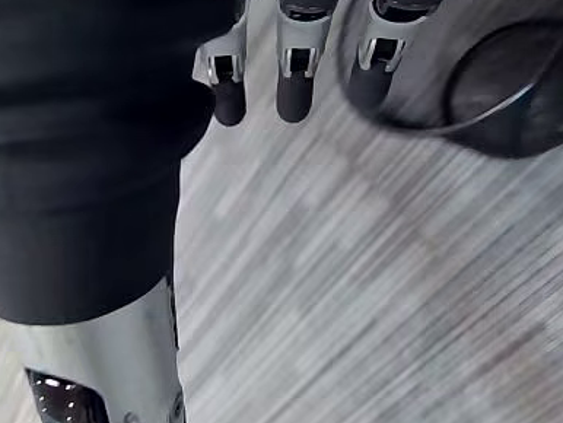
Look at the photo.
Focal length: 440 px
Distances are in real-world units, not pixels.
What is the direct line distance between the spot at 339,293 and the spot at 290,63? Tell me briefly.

Just about 24.8 inches.

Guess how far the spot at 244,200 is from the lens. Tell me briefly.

36.5 inches from the camera.

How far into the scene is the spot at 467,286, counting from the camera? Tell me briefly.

It's about 25.3 inches away.

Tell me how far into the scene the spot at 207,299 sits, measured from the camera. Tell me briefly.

38.1 inches, roughly.

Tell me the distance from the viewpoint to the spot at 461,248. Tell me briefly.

Close to 25.7 inches.

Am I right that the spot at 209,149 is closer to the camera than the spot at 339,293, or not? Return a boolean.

false

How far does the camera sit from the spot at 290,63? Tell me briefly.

It's about 6.9 inches away.

